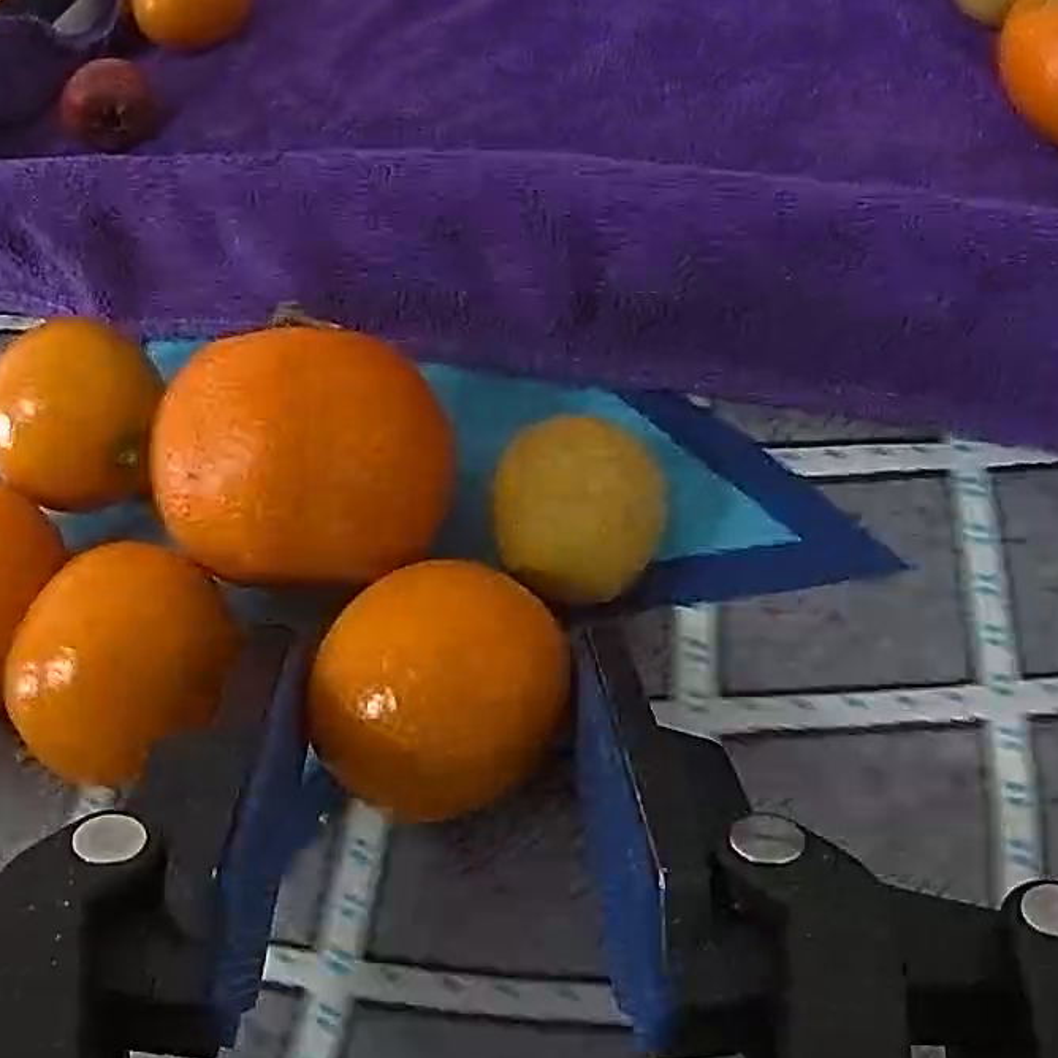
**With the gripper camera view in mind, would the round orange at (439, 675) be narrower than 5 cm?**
yes

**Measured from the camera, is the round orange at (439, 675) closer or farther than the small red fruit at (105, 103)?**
closer

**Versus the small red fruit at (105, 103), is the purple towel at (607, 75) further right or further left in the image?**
right

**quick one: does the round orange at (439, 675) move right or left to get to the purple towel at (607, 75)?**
right

